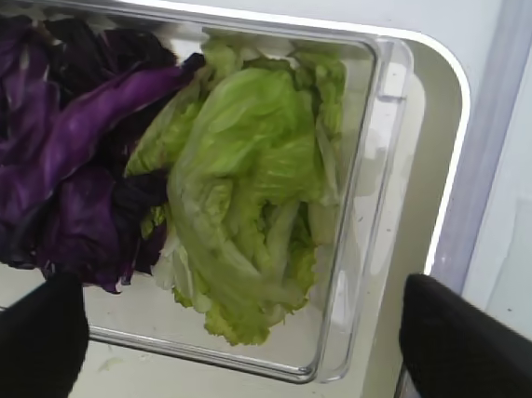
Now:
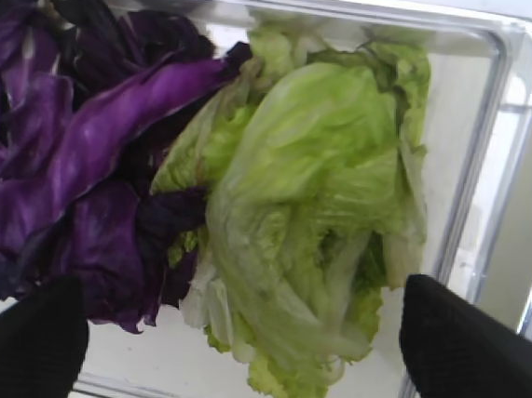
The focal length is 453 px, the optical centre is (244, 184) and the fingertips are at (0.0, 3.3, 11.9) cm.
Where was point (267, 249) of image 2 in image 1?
[215, 215]
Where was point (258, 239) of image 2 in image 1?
[207, 207]
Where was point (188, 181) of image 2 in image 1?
[154, 166]
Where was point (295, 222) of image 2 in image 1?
[238, 194]
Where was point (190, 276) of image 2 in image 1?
[160, 247]
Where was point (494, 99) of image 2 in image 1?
[372, 92]
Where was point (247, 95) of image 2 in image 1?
[198, 94]
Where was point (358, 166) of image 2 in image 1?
[281, 147]
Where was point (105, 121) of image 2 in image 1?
[86, 117]
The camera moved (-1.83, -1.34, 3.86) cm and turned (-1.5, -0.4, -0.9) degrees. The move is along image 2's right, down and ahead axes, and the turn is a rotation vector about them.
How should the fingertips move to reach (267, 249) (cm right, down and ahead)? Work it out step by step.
Match in image 1: (215, 215)
Lens distortion: small
Without the rotation = (215, 215) rotated by (1.5, 0.4, 0.9) degrees = (218, 203)
Parallax in x = 218 - 267 = -49 px
Pixels from centre = 218 - 244 = -26 px
Depth = (focal length × move right - pixels from centre × move ahead) / parallax = (453 × (-1.83) - (-26) × 3.86) / (-49) = (-828.99 - (-100.36)) / (-49) = -728.63 / (-49) = 14.9 cm
Right of the camera = (x - centre x) × depth / focal length = (267 - 244) × 14.9 / 453 = 0.8 cm
Down from the camera = (y - centre y) × depth / focal length = (249 - 184) × 14.9 / 453 = 2.1 cm
From the fingertips = (right, down, depth) - fingertips = (0.8, 2.1, 14.9) - (0.0, 3.3, 11.9) = (0.8, -1.2, 3.0) cm
Between the fingers? no
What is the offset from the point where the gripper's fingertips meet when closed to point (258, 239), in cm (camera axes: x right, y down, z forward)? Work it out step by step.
Match in image 1: (207, 207)
Lens distortion: small
Without the rotation = (207, 207) rotated by (1.5, 0.4, 0.9) degrees = (210, 195)
Parallax in x = 210 - 258 = -48 px
Pixels from centre = 210 - 244 = -34 px
Depth = (focal length × move right - pixels from centre × move ahead) / parallax = (453 × (-1.83) - (-34) × 3.86) / (-48) = (-828.99 - (-131.24)) / (-48) = -697.75 / (-48) = 14.5 cm
Right of the camera = (x - centre x) × depth / focal length = (258 - 244) × 14.5 / 453 = 0.4 cm
Down from the camera = (y - centre y) × depth / focal length = (239 - 184) × 14.5 / 453 = 1.8 cm
From the fingertips = (right, down, depth) - fingertips = (0.4, 1.8, 14.5) - (0.0, 3.3, 11.9) = (0.4, -1.5, 2.6) cm
Between the fingers? no
